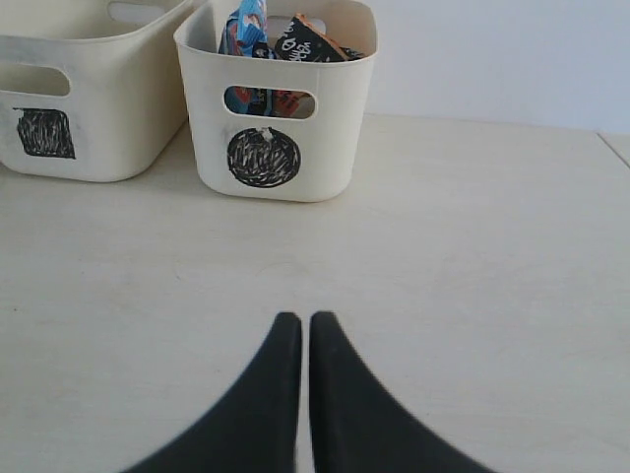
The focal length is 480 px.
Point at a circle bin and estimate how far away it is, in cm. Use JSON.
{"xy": [316, 145], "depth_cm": 43.0}
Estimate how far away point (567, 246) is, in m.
0.445
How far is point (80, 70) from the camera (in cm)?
40.3
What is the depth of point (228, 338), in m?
0.337
